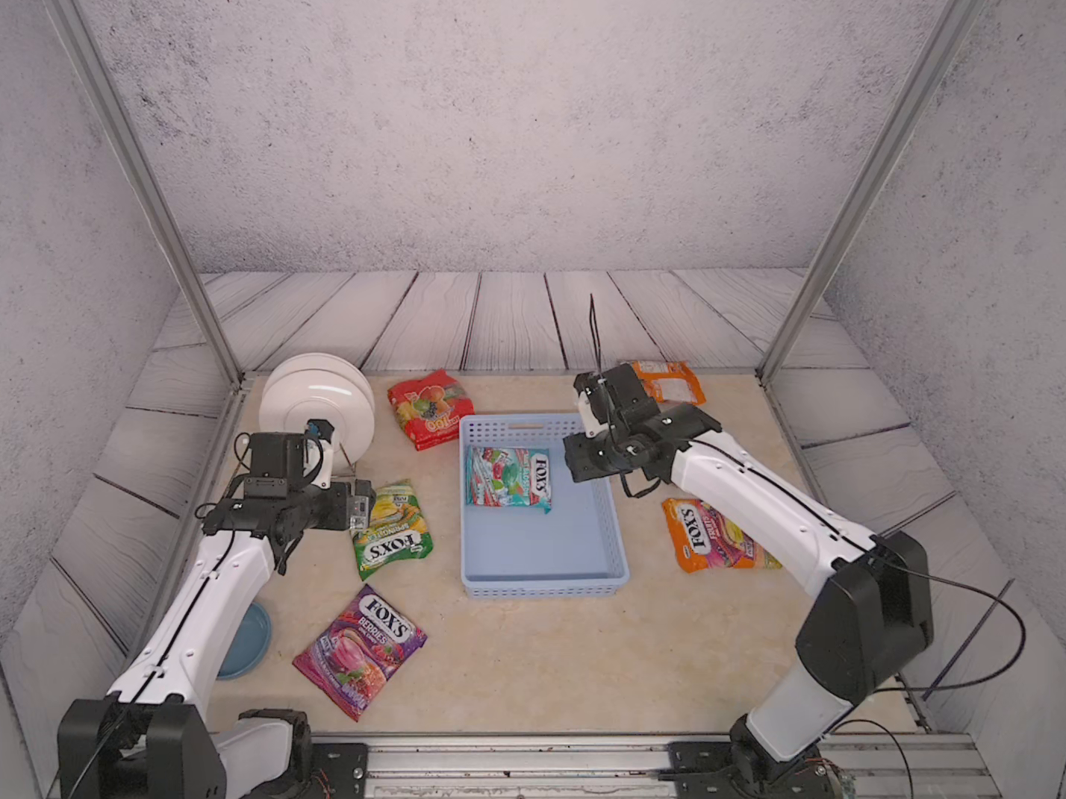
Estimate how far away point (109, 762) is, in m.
0.433
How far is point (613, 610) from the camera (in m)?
0.896
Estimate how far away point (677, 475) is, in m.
0.584
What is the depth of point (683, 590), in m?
0.925
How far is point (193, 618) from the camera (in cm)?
47.3
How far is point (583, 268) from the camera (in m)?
1.068
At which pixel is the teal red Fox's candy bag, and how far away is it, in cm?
(504, 479), 103.3 cm
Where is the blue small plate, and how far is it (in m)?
(252, 633), 0.865 m
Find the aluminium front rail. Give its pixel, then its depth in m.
(490, 777), 0.758 m
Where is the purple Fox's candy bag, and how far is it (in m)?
(348, 661), 0.824 m
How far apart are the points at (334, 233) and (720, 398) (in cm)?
85.5
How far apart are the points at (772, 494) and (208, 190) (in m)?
0.959
